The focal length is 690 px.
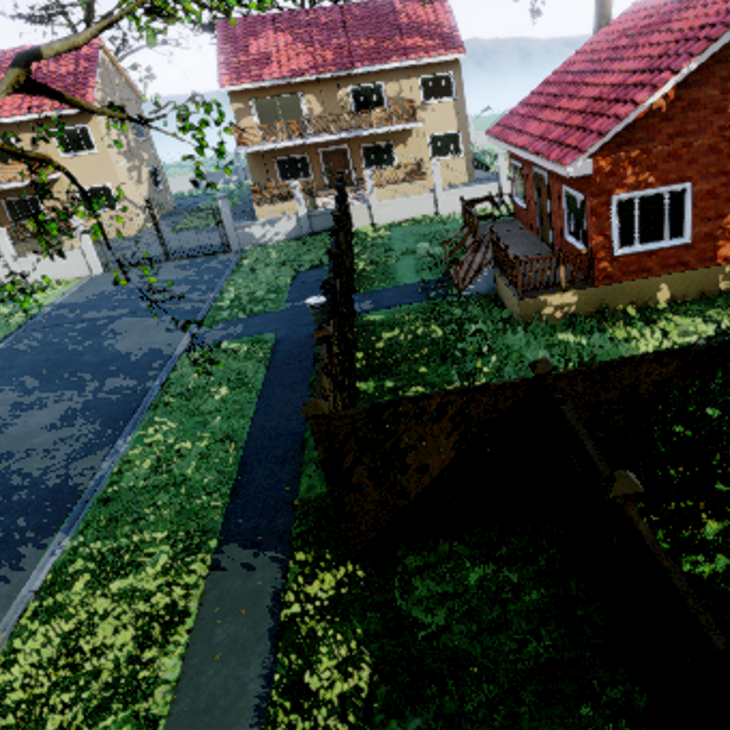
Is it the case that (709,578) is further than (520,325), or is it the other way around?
(520,325)

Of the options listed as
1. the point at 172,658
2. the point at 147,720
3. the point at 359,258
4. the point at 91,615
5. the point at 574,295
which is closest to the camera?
the point at 147,720

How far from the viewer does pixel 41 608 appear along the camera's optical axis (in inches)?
427

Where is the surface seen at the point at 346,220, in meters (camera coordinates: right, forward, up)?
(-0.40, 28.72, 5.44)

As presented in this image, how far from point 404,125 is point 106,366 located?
960 inches

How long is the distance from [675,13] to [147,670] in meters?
20.0

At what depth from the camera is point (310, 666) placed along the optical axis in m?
8.22

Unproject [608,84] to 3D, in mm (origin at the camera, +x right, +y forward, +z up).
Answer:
(6512, 18464, 7208)

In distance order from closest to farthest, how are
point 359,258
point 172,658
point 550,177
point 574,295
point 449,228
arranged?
point 172,658
point 574,295
point 550,177
point 359,258
point 449,228

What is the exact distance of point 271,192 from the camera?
44.3 metres

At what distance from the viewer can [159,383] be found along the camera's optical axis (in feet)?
63.9

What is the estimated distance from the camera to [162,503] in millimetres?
13074

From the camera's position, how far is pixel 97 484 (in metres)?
14.7

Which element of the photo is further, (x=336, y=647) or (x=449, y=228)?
(x=449, y=228)

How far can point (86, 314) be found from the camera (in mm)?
28264

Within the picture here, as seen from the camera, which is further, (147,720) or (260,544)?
(260,544)

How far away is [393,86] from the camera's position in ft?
139

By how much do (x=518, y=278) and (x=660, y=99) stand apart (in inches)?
197

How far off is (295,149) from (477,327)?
28.6 m

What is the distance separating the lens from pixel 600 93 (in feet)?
59.6

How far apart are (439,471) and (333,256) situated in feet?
30.7

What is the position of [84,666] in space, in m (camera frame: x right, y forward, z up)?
(-3.61, 9.32, -4.02)

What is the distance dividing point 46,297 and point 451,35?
2601cm
